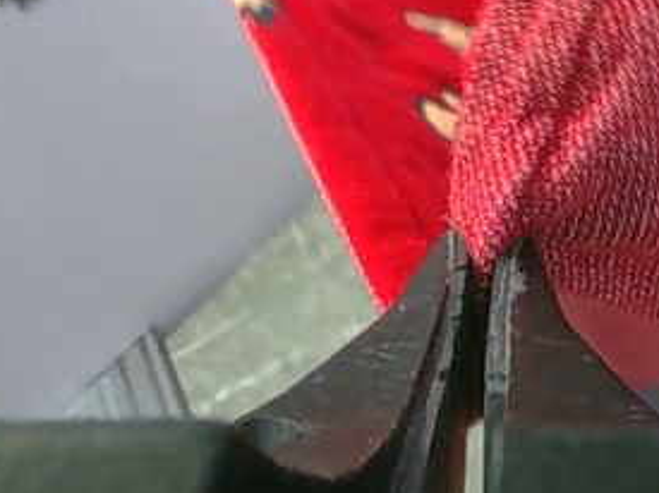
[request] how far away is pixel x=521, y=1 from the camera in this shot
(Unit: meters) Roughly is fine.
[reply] I'd estimate 0.14 m.
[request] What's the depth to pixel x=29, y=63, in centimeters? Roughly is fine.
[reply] About 86 cm from the camera.
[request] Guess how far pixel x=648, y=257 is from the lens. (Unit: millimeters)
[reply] It's roughly 145 mm from the lens.
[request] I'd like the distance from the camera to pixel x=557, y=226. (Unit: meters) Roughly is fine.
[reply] Close to 0.14 m.
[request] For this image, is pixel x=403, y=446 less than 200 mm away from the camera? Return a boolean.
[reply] true
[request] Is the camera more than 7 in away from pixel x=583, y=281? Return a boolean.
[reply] false
